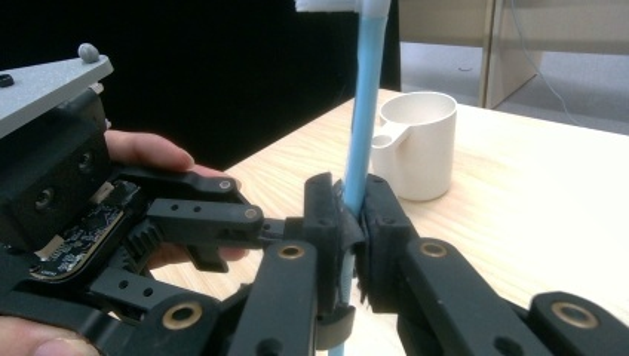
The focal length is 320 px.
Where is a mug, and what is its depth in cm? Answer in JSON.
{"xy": [416, 144], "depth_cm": 30.2}
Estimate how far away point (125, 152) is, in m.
0.150
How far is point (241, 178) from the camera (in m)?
0.468
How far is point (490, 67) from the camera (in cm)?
155.4
